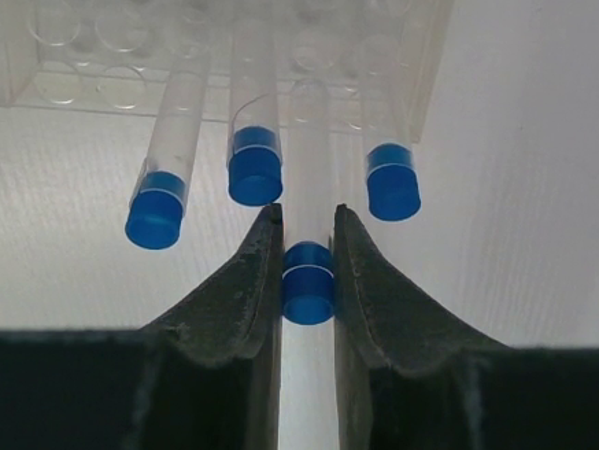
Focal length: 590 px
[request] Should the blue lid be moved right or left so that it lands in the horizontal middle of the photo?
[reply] right
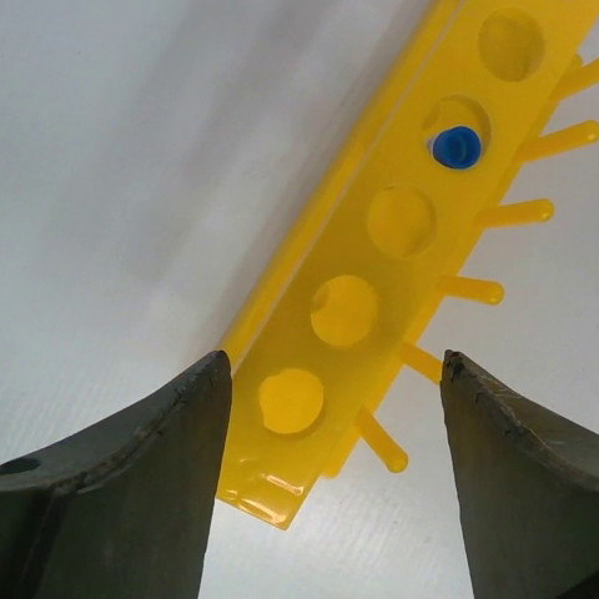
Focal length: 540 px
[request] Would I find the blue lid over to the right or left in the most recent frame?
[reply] right
